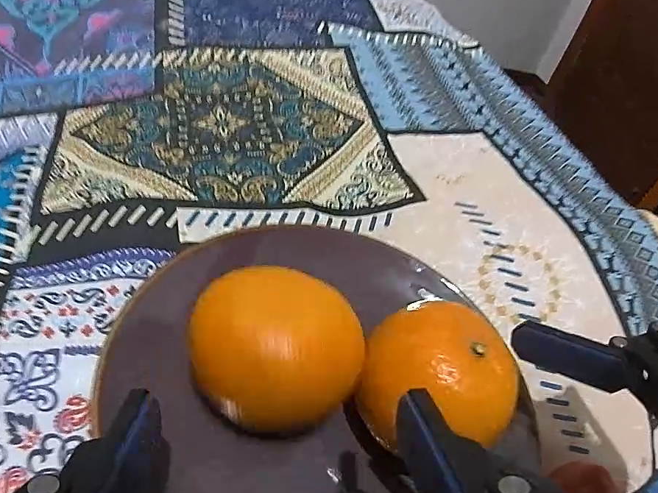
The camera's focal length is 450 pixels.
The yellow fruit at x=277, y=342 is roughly 62 mm across.
